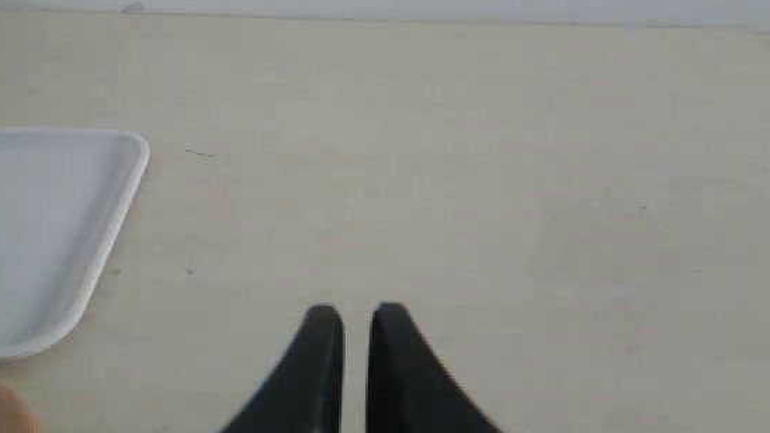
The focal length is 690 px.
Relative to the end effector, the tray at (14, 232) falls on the left.
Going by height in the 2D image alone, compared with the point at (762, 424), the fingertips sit higher.
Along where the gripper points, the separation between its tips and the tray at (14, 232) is 27 cm.
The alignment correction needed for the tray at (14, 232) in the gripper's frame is 20 cm to the left and 10 cm down.
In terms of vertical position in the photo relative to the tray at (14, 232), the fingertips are further down.
